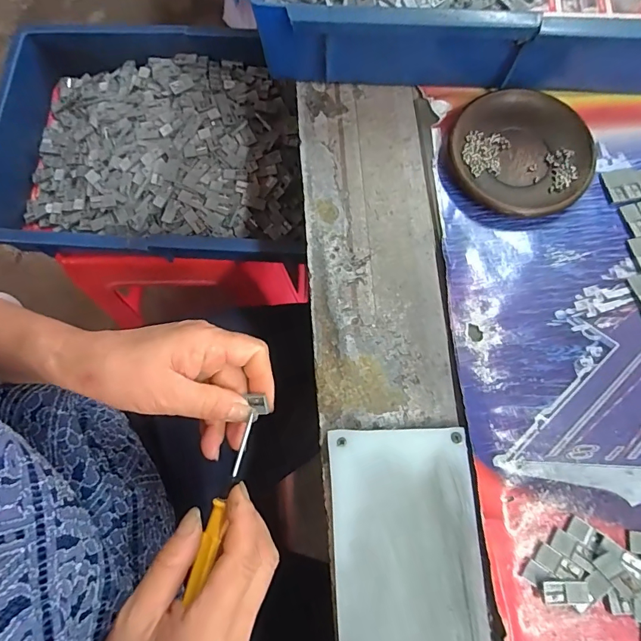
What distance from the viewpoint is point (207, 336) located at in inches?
10.72

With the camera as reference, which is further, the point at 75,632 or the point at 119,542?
the point at 119,542

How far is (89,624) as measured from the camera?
240 millimetres

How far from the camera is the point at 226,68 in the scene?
0.551 m

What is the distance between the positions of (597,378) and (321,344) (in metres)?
0.202

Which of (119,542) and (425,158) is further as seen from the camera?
(425,158)

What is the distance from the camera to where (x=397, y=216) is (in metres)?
0.348

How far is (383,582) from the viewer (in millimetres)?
273

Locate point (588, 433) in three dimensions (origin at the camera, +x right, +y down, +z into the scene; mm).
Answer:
(188, 79, 301)

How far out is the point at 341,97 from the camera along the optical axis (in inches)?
14.89

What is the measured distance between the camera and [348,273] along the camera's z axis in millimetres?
335

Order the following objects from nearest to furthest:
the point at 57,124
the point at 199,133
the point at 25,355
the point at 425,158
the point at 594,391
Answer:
1. the point at 25,355
2. the point at 594,391
3. the point at 425,158
4. the point at 199,133
5. the point at 57,124

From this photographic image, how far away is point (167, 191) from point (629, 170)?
17.97 inches

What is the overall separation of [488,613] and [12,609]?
0.869ft

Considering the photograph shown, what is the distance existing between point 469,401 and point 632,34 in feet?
0.936

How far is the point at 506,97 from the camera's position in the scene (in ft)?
1.169

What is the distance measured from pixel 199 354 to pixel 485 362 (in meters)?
0.201

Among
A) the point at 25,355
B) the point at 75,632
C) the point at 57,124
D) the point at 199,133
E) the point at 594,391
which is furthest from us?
the point at 57,124

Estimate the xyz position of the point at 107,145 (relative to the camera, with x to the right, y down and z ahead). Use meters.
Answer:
(-0.261, -0.215, 0.525)

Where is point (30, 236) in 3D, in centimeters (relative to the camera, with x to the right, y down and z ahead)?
(-31.3, -9.0, 46.2)

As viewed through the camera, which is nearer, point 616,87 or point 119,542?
point 119,542

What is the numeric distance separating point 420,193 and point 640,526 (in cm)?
28.2

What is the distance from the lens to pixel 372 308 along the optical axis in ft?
1.073
